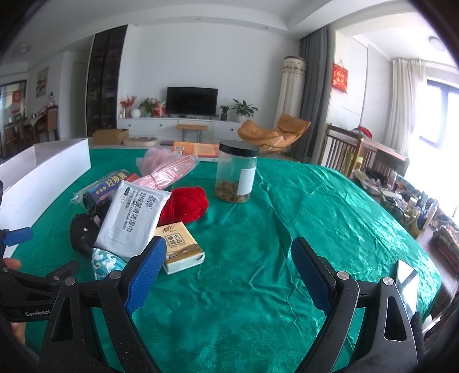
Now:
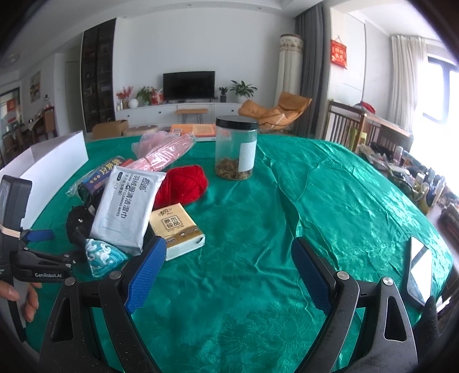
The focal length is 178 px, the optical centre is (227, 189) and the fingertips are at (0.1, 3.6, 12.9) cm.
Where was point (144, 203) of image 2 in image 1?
[149, 219]
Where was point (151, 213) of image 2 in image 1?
[156, 229]
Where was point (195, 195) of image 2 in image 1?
[196, 215]
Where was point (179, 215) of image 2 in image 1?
[181, 233]
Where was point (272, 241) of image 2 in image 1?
[266, 261]
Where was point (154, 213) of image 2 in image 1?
[158, 229]
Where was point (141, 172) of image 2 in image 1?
[147, 189]
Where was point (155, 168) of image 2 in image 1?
[159, 186]
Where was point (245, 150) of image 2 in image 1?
[245, 175]
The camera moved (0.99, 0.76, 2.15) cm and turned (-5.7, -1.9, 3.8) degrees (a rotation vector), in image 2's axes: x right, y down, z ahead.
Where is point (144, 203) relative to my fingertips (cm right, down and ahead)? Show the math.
Same point in image 1: (149, 219)
Lens distortion: too large to triangulate
Depth ≈ 21.0 cm
Right of the camera ≈ -10.6 cm
Down from the camera ≈ 1.8 cm
From the fingertips = (right, down, depth) - fingertips = (-10.6, 1.8, 21.0) - (0.1, 3.6, 12.9) = (-10.7, -1.8, 8.1) cm
Between the fingers? no
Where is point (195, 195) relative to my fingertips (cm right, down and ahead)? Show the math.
Same point in image 1: (196, 215)
Lens distortion: small
Corrected for the turn = (196, 215) rotated by (5.7, 1.9, -3.8) degrees = (204, 199)
Shift in x = 204 - 195 = 9 px, too small to triangulate
Depth ≈ 27.8 cm
Right of the camera = (x - centre x) · depth / focal length = (195 - 227) · 27.8 / 178 = -5.0 cm
Down from the camera = (y - centre y) · depth / focal length = (195 - 189) · 27.8 / 178 = 0.9 cm
From the fingertips = (right, down, depth) - fingertips = (-5.0, 0.9, 27.8) - (0.1, 3.6, 12.9) = (-5.1, -2.7, 14.9) cm
Between the fingers? no
